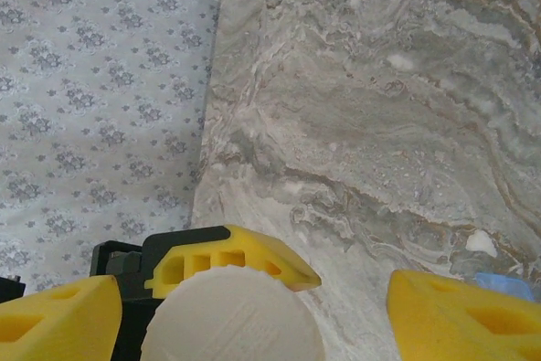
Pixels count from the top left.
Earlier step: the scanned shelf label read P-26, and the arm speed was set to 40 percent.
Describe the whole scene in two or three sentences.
The camera looks down past yellow and black gripper parts at a marbled surface in grey and beige. A pale, round, ridged-edge cap or lid is at the bottom, and a light fabric with small flowers lies on the left. A bit of something light blue shows near the right edge.
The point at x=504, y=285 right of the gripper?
Yes.
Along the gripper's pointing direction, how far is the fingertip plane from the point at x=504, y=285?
Roughly 4.4 inches.
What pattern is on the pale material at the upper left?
Small grey flower clusters
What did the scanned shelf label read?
P-26
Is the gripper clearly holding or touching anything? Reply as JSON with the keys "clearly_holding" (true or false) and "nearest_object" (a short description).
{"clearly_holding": false, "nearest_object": "pale round lid with a ridged edge"}
